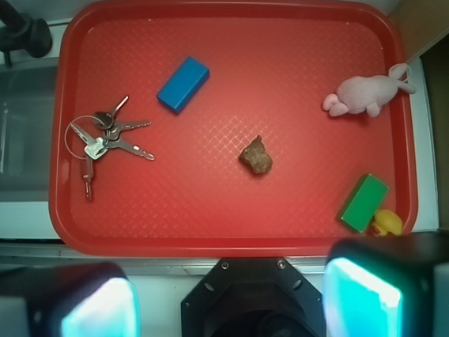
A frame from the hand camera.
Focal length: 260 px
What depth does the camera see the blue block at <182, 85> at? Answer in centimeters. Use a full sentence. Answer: In this image, the depth of the blue block at <182, 85> is roughly 29.3 centimetres.
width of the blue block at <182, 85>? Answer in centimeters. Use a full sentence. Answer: The real width of the blue block at <182, 85> is roughly 3.2 centimetres.
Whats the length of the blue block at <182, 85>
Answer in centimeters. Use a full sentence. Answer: Based on the photo, the length of the blue block at <182, 85> is estimated at 6.3 centimetres.
